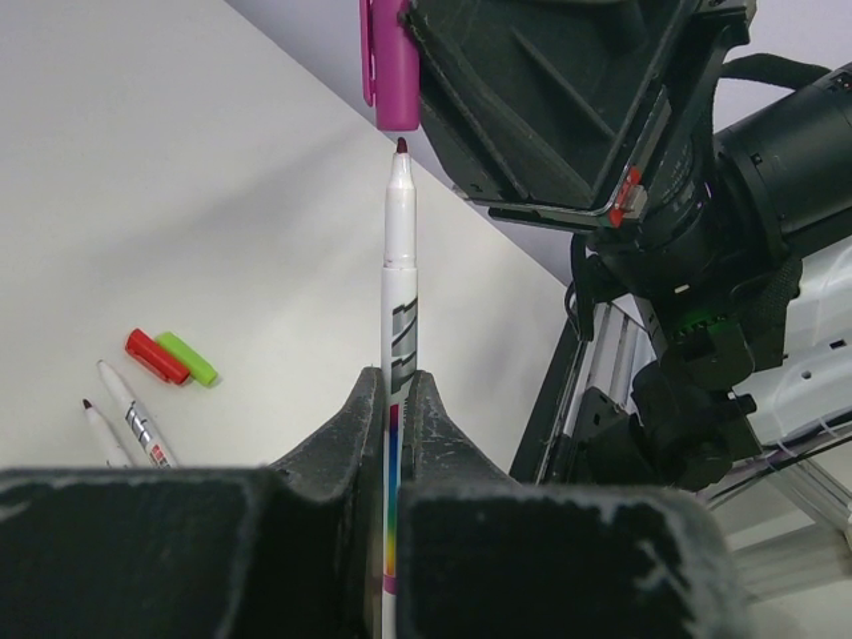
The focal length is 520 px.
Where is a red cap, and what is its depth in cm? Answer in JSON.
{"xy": [143, 349], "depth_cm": 31.0}
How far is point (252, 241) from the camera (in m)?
0.421
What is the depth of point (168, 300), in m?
0.347
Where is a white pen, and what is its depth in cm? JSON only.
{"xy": [137, 418], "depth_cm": 28.4}
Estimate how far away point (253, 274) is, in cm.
40.1
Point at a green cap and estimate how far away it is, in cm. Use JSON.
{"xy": [200, 366], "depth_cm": 32.2}
